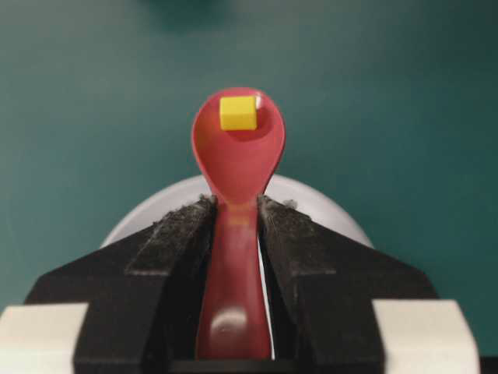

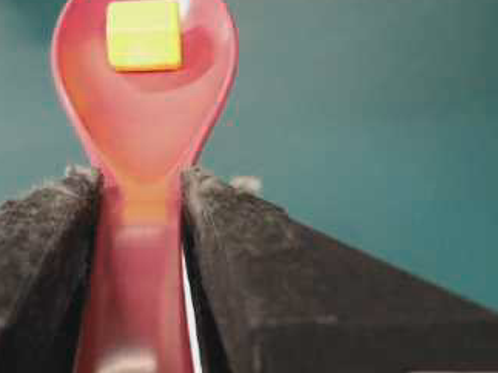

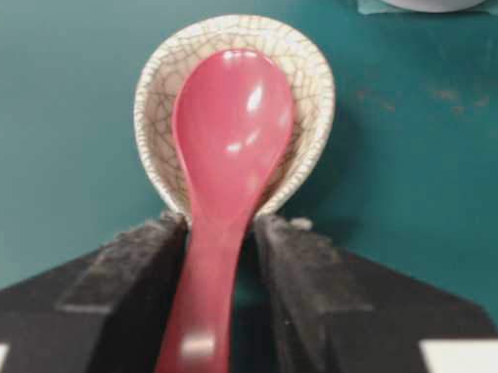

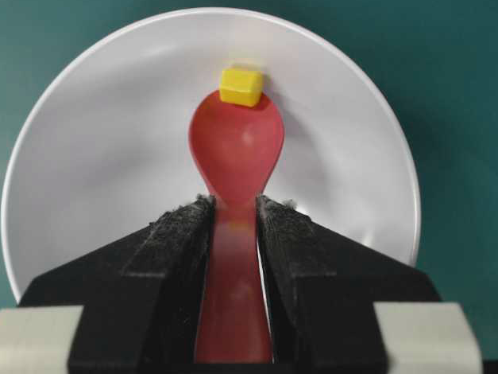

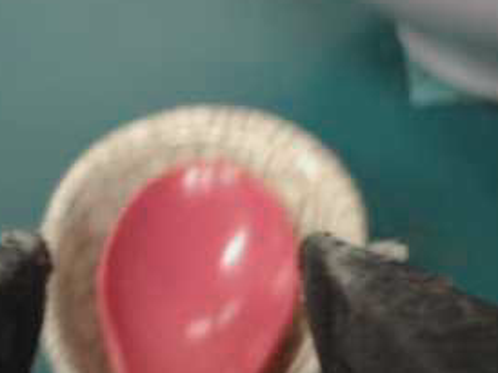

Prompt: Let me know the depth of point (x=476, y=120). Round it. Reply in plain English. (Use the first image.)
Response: The depth of point (x=476, y=120) is 39 cm.

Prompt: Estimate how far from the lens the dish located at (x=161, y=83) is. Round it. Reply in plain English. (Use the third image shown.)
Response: Looking through the camera, the dish located at (x=161, y=83) is about 21 cm away.

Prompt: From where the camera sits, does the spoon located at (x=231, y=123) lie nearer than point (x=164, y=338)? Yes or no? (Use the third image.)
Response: no

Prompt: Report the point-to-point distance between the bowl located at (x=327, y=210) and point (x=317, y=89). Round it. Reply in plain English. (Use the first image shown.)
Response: The distance of the bowl located at (x=327, y=210) from point (x=317, y=89) is about 16 cm.

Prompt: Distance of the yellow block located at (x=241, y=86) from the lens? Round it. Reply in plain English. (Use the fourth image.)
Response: The yellow block located at (x=241, y=86) is at a depth of 20 cm.

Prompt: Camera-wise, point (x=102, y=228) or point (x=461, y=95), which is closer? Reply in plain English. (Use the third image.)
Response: Between point (x=102, y=228) and point (x=461, y=95), the one closer to the camera is point (x=102, y=228).

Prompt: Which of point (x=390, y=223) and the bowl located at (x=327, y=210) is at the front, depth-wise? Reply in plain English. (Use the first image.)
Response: In the depth comparison of point (x=390, y=223) and the bowl located at (x=327, y=210), the closer one is the bowl located at (x=327, y=210).

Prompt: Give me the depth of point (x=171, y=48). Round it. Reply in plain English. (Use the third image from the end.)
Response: The distance between the lens and point (x=171, y=48) is 21 cm.

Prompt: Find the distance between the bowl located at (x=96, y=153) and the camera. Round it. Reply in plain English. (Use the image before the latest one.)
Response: The distance from the camera to the bowl located at (x=96, y=153) is 22 cm.

